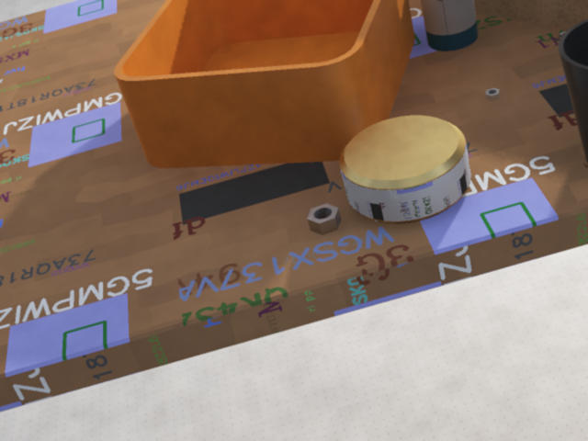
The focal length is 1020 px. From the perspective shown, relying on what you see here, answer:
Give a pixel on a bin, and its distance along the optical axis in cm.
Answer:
(263,97), 72.6 cm

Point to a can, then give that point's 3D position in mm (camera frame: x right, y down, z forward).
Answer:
[405,169], at (72, -33, 652)

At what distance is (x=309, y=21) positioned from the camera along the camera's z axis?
90.6 cm

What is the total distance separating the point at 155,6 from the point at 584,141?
0.553 m

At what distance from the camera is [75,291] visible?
2.258ft

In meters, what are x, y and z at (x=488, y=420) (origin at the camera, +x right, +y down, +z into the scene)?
(0.252, 0.260, 1.318)

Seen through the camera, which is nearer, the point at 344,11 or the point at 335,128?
the point at 335,128

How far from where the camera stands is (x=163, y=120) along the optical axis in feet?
2.502

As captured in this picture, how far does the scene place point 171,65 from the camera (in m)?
0.851

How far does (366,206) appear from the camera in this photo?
2.185 ft

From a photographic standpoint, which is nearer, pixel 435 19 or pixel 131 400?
pixel 435 19

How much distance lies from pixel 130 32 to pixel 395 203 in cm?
47.2

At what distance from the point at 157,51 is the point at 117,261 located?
207 mm

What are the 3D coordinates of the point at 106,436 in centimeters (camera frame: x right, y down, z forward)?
(-26.9, 31.0, 145.4)

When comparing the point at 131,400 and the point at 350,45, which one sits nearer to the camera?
the point at 350,45

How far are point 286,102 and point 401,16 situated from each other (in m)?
0.157

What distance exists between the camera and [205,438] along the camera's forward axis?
4.615ft

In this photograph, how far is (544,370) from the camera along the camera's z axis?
53.73 inches

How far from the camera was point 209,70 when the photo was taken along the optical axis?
90.6 cm
